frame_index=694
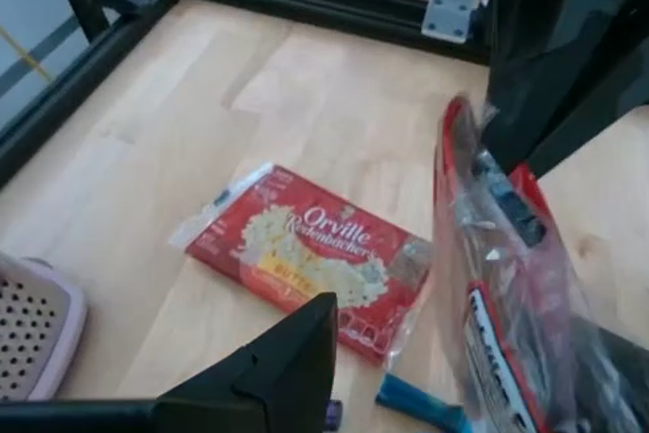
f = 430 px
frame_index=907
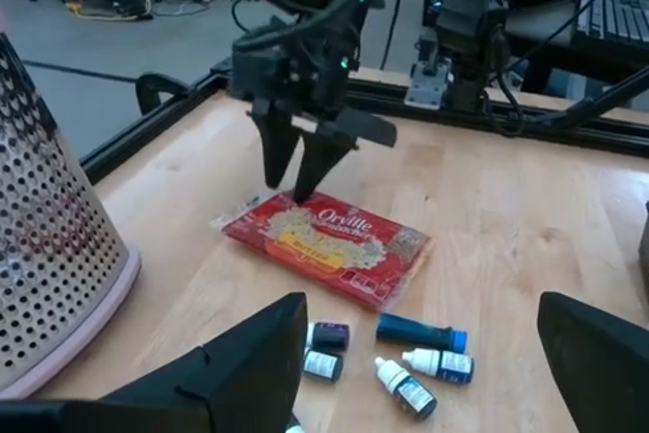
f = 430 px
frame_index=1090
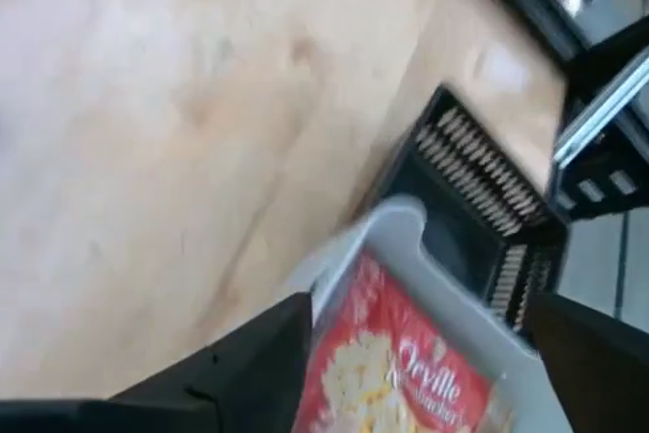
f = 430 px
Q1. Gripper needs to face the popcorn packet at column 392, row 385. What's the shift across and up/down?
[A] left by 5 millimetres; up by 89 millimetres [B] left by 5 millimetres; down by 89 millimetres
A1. B

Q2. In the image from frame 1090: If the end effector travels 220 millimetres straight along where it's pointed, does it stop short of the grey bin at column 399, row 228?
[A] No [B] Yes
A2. A

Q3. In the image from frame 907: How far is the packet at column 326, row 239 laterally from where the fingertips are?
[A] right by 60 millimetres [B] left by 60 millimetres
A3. B

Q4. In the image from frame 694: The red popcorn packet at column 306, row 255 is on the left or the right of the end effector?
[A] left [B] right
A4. A

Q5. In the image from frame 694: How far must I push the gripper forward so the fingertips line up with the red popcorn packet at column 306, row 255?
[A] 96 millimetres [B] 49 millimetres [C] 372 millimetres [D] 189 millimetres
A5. D

